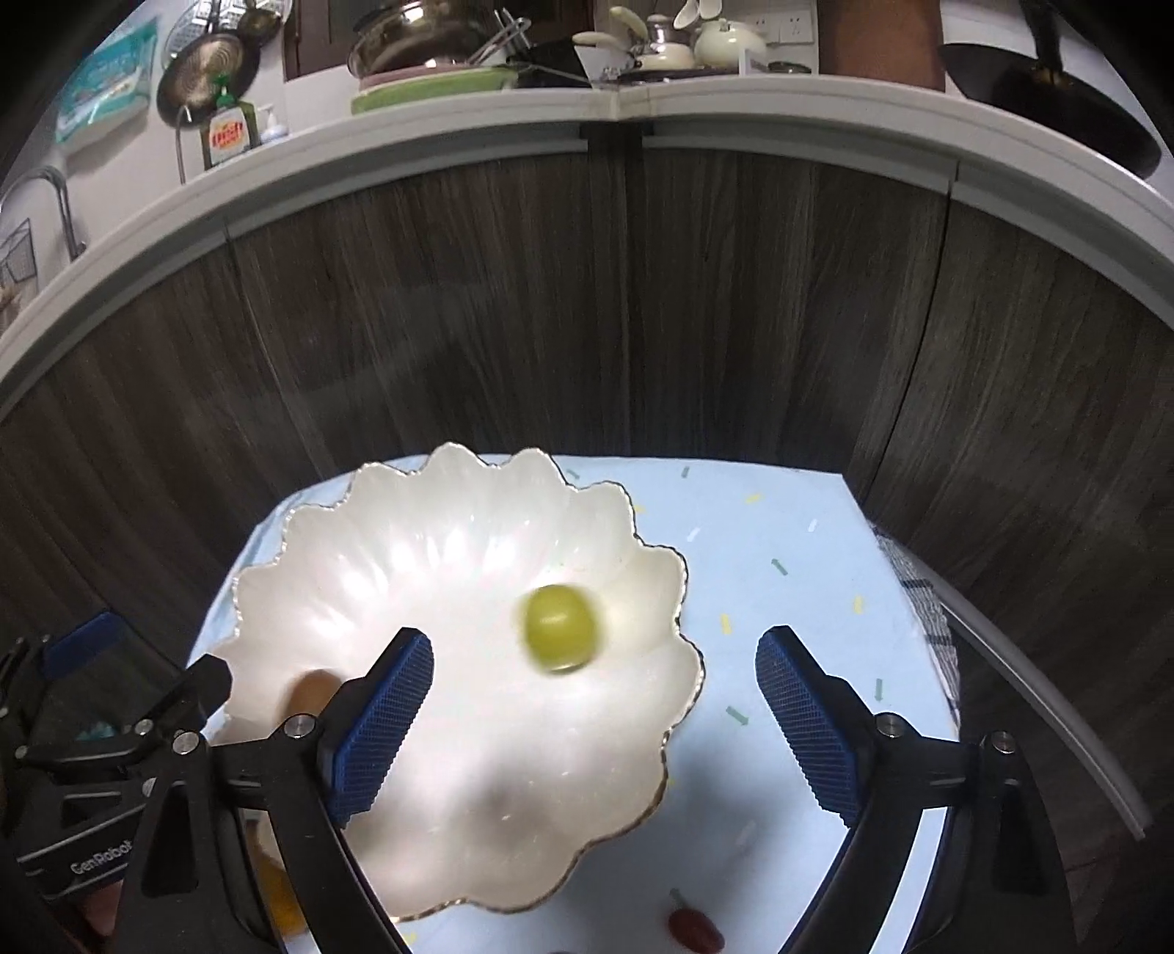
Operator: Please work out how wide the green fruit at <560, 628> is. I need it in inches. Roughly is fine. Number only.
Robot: 2
